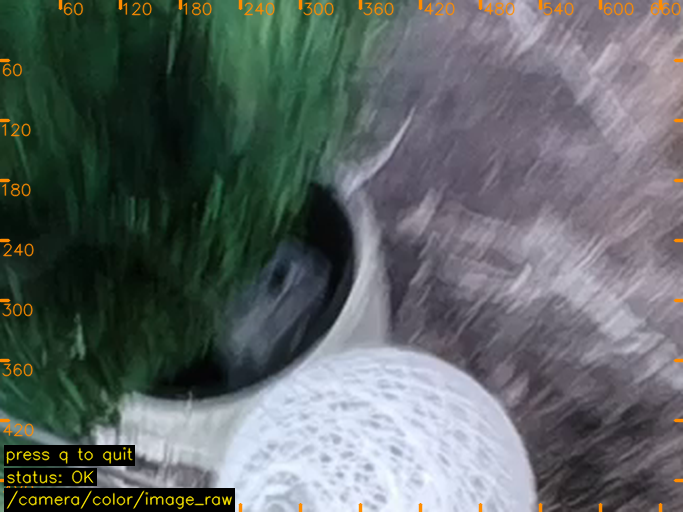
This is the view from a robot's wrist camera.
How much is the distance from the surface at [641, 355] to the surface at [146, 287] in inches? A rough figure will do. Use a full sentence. The straight-line distance between the surface at [641, 355] and the surface at [146, 287] is 7 in.
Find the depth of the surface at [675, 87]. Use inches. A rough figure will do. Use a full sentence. The surface at [675, 87] lies at roughly 12 in from the camera.
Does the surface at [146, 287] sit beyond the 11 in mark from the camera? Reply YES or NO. NO
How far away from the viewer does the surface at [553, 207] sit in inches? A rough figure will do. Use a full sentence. From where the picture was taken, the surface at [553, 207] is about 11 in away.
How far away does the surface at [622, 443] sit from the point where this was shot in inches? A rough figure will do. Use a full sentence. The range from the camera to the surface at [622, 443] is 9 in.
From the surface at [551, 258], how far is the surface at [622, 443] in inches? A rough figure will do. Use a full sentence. distance from the surface at [551, 258] to the surface at [622, 443] is roughly 3 in
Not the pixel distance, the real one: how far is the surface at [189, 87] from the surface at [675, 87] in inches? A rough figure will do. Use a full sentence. A straight line from the surface at [189, 87] to the surface at [675, 87] would be 10 in long.
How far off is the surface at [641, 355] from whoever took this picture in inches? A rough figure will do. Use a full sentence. The distance between the camera and the surface at [641, 355] comes out to 9 in.
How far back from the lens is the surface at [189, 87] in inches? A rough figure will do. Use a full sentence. Looking through the camera, the surface at [189, 87] is about 5 in away.
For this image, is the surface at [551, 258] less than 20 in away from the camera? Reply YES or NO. YES
